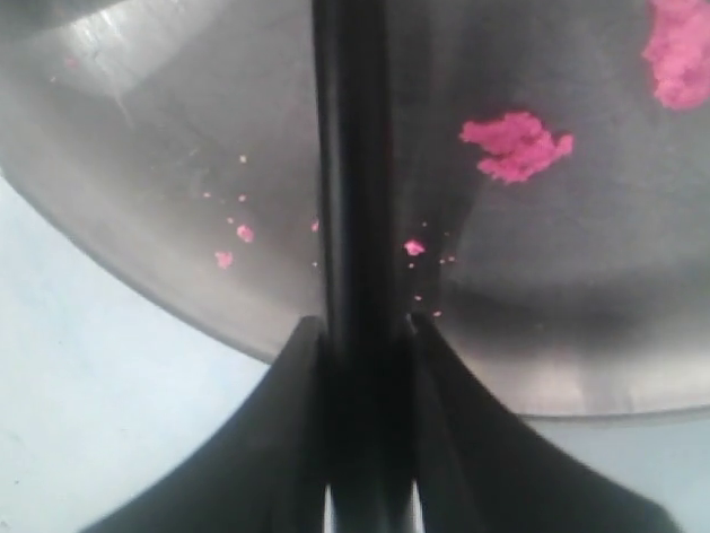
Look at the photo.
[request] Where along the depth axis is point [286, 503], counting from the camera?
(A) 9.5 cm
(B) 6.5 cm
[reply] (B)
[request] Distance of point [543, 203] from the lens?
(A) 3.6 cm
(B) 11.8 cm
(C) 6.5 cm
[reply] (B)
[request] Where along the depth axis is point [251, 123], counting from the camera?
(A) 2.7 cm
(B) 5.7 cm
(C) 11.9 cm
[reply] (C)
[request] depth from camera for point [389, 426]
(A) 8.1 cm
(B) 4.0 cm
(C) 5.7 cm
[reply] (A)
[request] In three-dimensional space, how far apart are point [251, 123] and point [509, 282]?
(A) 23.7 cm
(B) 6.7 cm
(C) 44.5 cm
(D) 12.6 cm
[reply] (B)
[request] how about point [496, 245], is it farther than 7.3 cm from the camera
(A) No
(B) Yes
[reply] (B)
